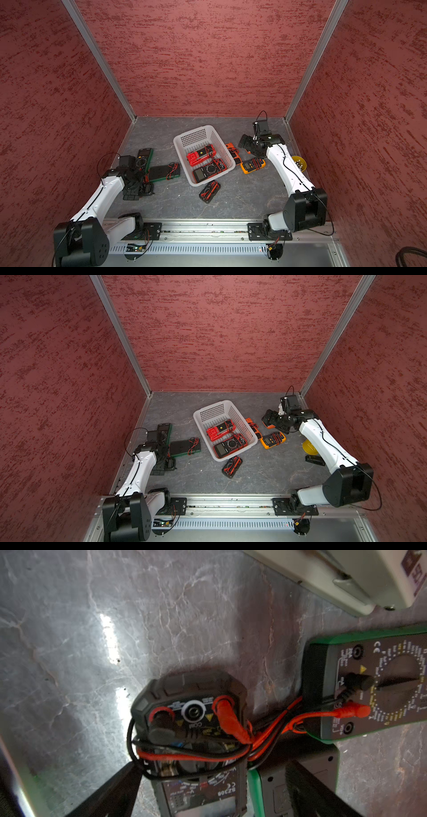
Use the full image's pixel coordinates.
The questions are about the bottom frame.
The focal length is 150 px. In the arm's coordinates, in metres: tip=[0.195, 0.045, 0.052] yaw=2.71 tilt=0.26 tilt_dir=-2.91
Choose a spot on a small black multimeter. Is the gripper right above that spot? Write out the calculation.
Small black multimeter: pixel (189, 712)
Spot straight below the gripper: (210, 762)
Gap right in the picture ≈ -0.012 m
Gap up in the picture ≈ 0.034 m
Picture right, in the arm's axes = (cos(yaw), sin(yaw)) = (cos(2.71), sin(2.71)) = (-0.908, 0.418)
Picture up, in the arm's axes = (-sin(yaw), cos(yaw)) = (-0.418, -0.908)
Move = gap right * picture right + gap up * picture up = -0.012 * (-0.908, 0.418) + 0.034 * (-0.418, -0.908) = (-0.003, -0.036) m
New position = tip + move = (0.195, 0.045) + (-0.003, -0.036) = (0.192, 0.009) m
Length of the move = sqrt((-0.003)^2 + (-0.036)^2) = 0.036 m
Lined up (within 0.02 m)? 0.036 >= 0.02, so no
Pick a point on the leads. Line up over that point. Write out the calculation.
Leads: pixel (272, 728)
Spot straight below the gripper: (210, 762)
Gap right in the picture ≈ 0.058 m
Gap up in the picture ≈ 0.004 m
Picture right, in the arm's axes = (cos(yaw), sin(yaw)) = (cos(2.71), sin(2.71)) = (-0.908, 0.418)
Picture up, in the arm's axes = (-sin(yaw), cos(yaw)) = (-0.418, -0.908)
Move = gap right * picture right + gap up * picture up = 0.058 * (-0.908, 0.418) + 0.004 * (-0.418, -0.908) = (-0.054, 0.021) m
New position = tip + move = (0.195, 0.045) + (-0.054, 0.021) = (0.141, 0.066) m
Length of the move = sqrt((-0.054)^2 + 0.021^2) = 0.058 m
Lined up already (within 0.02 m)? 0.058 >= 0.02, so no
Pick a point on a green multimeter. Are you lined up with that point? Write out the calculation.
Green multimeter: pixel (371, 690)
Spot straight below the gripper: (210, 762)
Gap right in the picture ≈ 0.125 m
Gap up in the picture ≈ 0.037 m
Picture right, in the arm's axes = (cos(yaw), sin(yaw)) = (cos(2.71), sin(2.71)) = (-0.908, 0.418)
Picture up, in the arm's axes = (-sin(yaw), cos(yaw)) = (-0.418, -0.908)
Move = gap right * picture right + gap up * picture up = 0.125 * (-0.908, 0.418) + 0.037 * (-0.418, -0.908) = (-0.129, 0.019) m
New position = tip + move = (0.195, 0.045) + (-0.129, 0.019) = (0.066, 0.064) m
Length of the move = sqrt((-0.129)^2 + 0.019^2) = 0.130 m
Lined up (within 0.02 m)? 0.130 >= 0.02, so no
